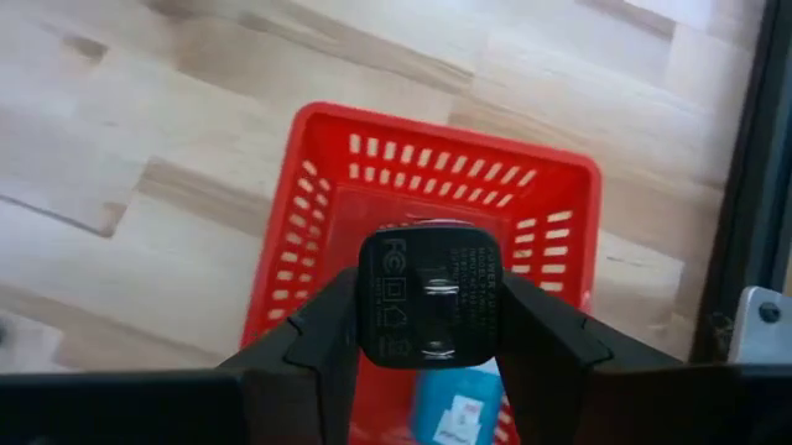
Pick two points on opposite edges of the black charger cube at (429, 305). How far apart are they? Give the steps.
Actual size ≈ 3.2 cm
Opposite edges: (429, 225), (429, 368)
Size in the image = 368 - 225 = 143 px
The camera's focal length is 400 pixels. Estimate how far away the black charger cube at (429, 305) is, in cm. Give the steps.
Distance from the camera = focal length * actual size / size in the image = 400 * 3.2 / 143 = 9.0 cm
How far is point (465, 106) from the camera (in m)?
0.210
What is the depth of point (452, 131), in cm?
14.5
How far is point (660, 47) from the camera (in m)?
0.224
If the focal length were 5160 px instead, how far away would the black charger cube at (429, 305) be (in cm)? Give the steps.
Distance from the camera = focal length * actual size / size in the image = 5160 * 3.2 / 143 = 115.5 cm
